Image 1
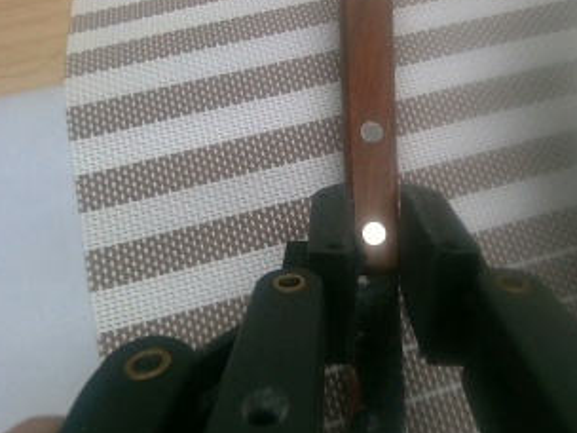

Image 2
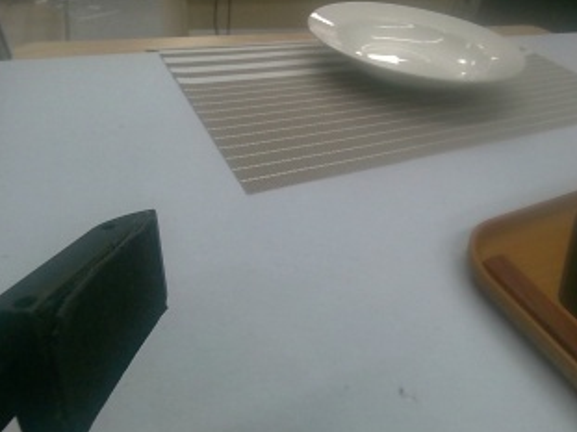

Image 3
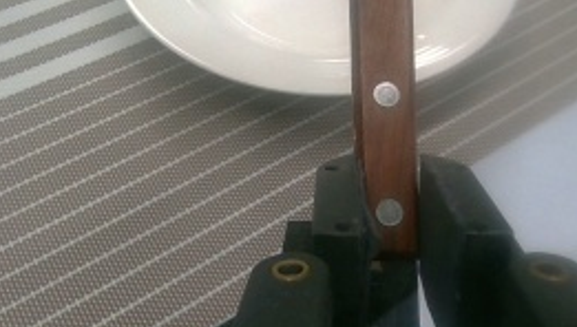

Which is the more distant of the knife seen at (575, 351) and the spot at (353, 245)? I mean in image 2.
My answer is the spot at (353, 245).
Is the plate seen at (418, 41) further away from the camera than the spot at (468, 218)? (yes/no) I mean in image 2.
Yes
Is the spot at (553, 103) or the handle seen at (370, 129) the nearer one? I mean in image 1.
The handle seen at (370, 129) is the nearer one.
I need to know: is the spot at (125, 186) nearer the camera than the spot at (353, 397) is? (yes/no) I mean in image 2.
No
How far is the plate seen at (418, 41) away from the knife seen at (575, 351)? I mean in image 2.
About 38.2cm.
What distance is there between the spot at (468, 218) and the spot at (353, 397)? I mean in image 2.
About 13.8cm, straight-line.
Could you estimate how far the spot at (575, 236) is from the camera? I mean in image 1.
It's roughly 11.1cm from the lens.
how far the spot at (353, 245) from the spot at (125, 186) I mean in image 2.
Close to 13.4cm.
